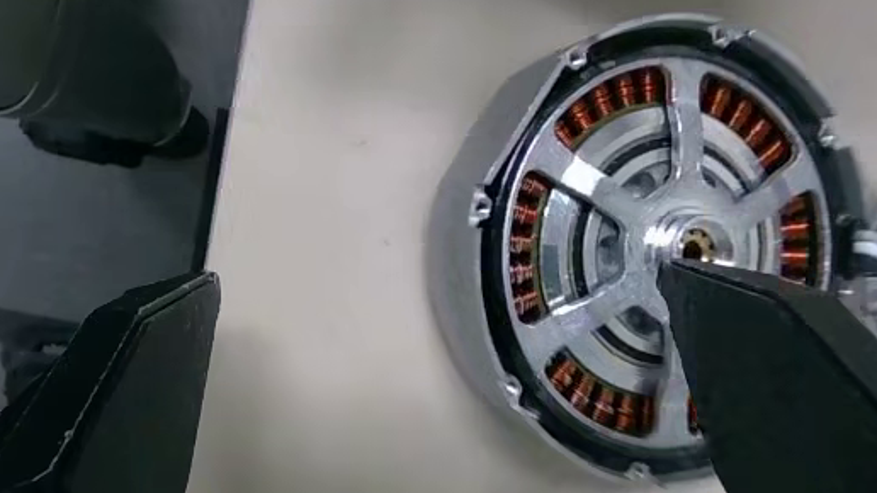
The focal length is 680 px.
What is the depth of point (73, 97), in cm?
29.9
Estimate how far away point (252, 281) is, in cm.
13.2
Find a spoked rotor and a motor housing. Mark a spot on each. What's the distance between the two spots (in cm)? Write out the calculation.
Spoked rotor: pixel (668, 233), depth: about 13.0 cm
Motor housing: pixel (464, 303), depth: about 13.1 cm
Gap across the image: about 4.2 cm
Depth gap = 13.1 - 13.0 = 0.1 cm
Straight-line distance = sqrt(gap across the image^2 + depth gap^2) = sqrt(4.2^2 + 0.1^2) = 4.2 cm
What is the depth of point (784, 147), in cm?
13.6
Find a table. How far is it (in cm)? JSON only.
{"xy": [335, 368], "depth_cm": 13.6}
